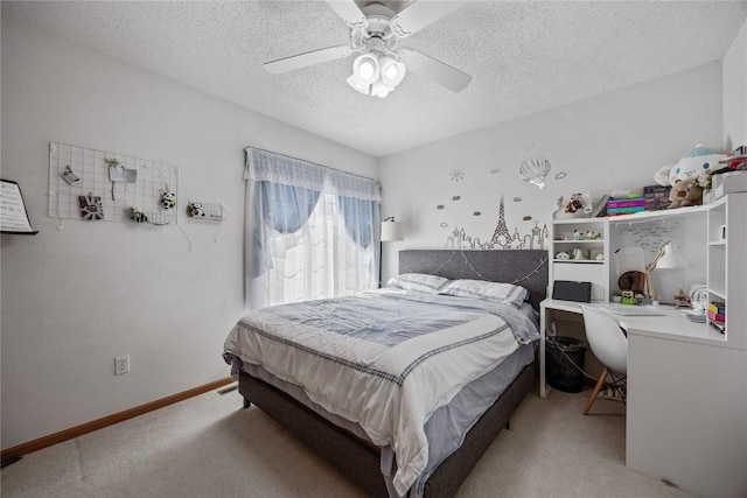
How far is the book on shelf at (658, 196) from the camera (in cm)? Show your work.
Endpoints: (642, 195), (669, 195)
Actual span ≈ 20.8 cm
Span in the image = 669 - 642 = 27 px
Focal length ≈ 290 px
Depth = focal length × actual span / span in the image = 290 × 20.8 / 27 = 223.4 cm
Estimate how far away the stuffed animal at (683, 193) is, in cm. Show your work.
Endpoints: (669, 193), (702, 193)
Actual span ≈ 22.6 cm
Span in the image = 702 - 669 = 33 px
Depth = focal length × actual span / span in the image = 290 × 22.6 / 33 = 198.6 cm
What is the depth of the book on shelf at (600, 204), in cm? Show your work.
Endpoints: (605, 194), (596, 217)
Actual span ≈ 21.4 cm
Span in the image = √((605 - 596)² + (217 - 194)²) = 25 px
Depth = focal length × actual span / span in the image = 290 × 21.4 / 25 = 248.2 cm
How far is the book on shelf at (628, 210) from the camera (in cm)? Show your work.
Endpoints: (606, 212), (644, 209)
Actual span ≈ 31.1 cm
Span in the image = √((644 - 606)² + (212 - 209)²) = 38 px
Depth = focal length × actual span / span in the image = 290 × 31.1 / 38 = 237.3 cm
